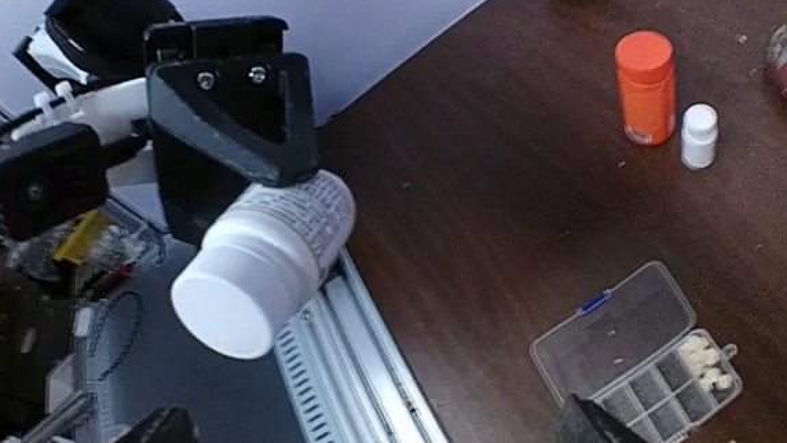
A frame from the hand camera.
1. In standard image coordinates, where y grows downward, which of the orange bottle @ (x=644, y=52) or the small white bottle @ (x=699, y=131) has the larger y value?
The small white bottle
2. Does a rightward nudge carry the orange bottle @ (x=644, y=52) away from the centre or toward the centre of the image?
Away from the centre
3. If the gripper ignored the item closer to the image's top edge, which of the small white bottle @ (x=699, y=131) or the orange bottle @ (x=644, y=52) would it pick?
The small white bottle
